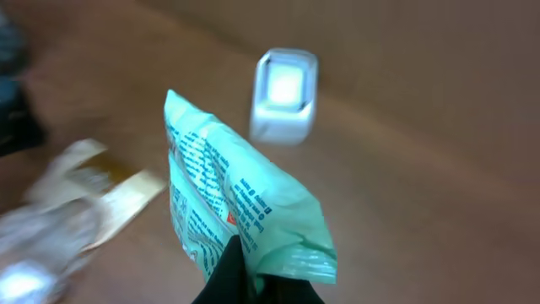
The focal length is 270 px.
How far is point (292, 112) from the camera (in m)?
0.417
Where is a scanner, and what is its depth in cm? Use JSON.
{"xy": [286, 94], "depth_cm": 42.1}
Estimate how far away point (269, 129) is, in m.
0.423
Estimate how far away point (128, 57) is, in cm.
51.8
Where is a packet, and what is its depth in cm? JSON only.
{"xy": [245, 212], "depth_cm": 8.4}
